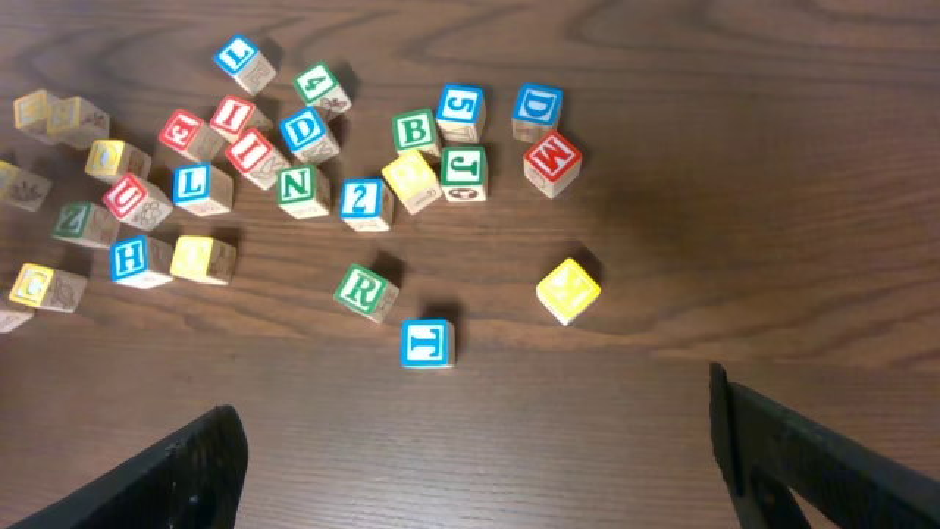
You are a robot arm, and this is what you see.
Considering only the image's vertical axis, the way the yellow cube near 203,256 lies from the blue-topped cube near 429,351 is up.
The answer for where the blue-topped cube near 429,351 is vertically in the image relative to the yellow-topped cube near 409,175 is down.
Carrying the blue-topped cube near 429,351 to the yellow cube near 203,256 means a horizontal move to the left in the frame.
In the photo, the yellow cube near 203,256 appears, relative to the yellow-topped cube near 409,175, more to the left.
